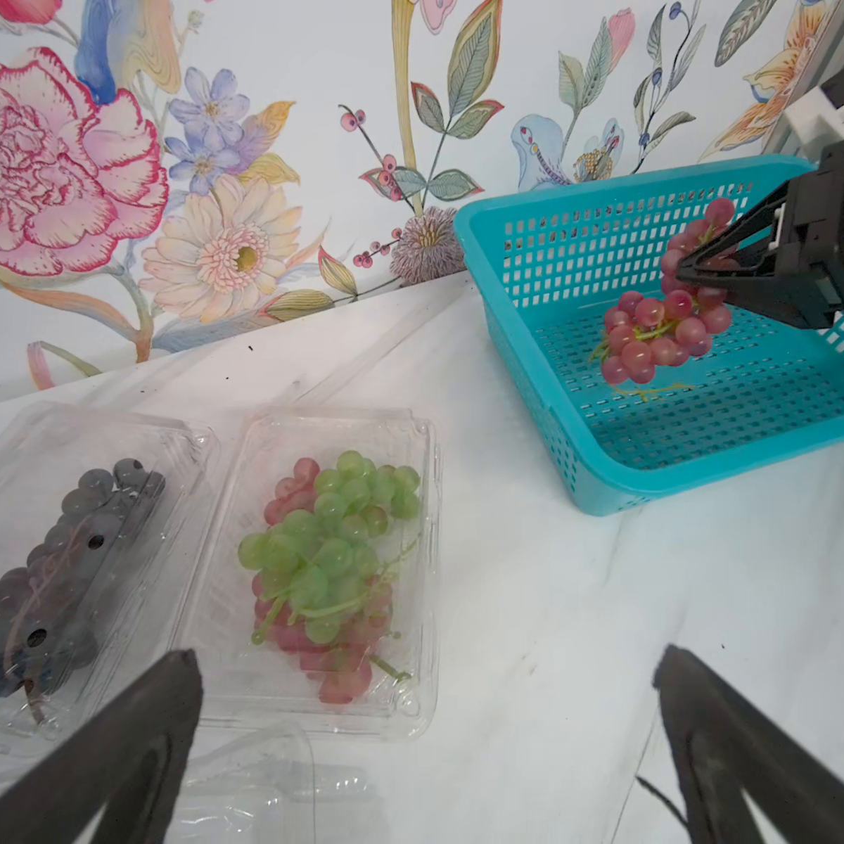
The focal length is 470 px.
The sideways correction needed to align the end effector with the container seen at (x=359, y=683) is 1.5 in to the left.
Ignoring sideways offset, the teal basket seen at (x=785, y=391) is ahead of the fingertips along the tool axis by 11.9 in.
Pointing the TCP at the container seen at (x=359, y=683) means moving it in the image down.
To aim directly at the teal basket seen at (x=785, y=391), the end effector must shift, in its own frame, down.
